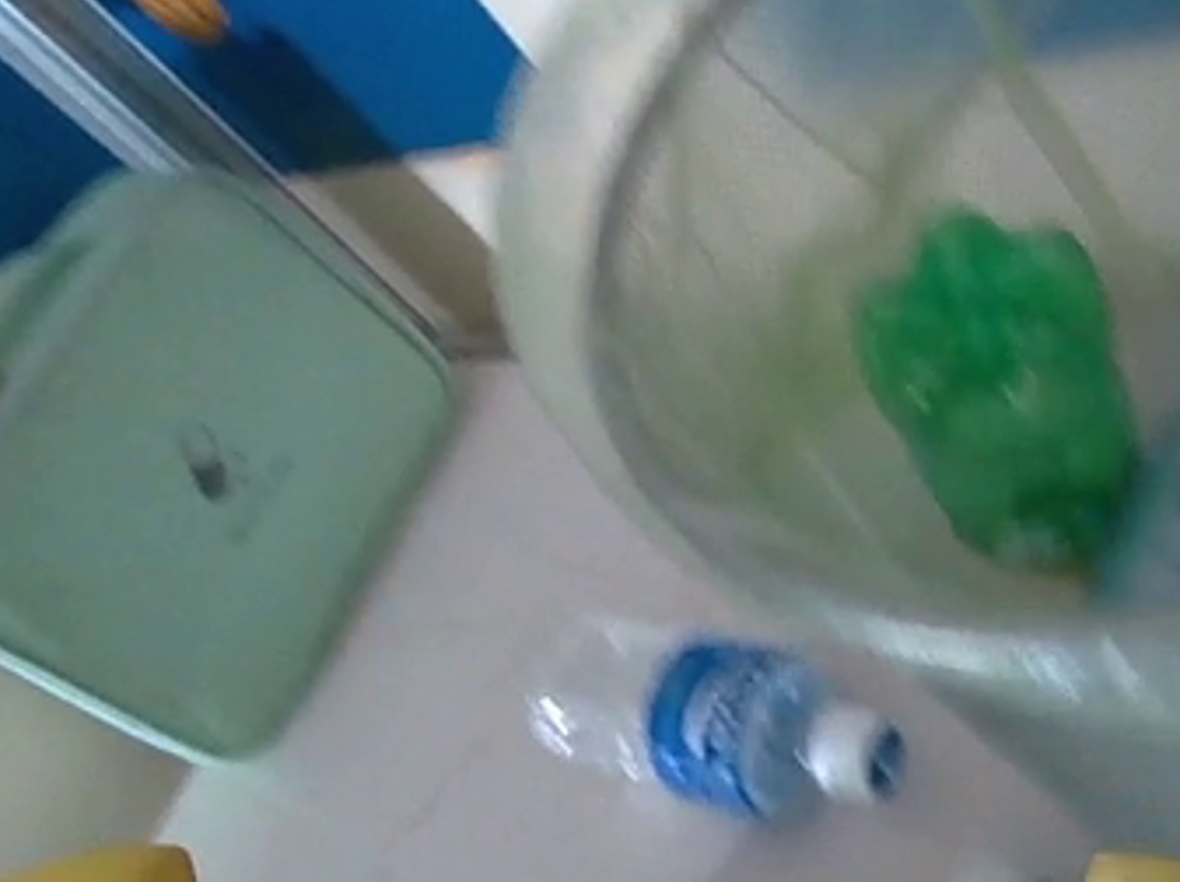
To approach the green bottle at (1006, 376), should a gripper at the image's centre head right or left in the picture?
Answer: right
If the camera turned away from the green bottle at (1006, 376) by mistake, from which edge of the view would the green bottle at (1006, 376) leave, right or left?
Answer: right
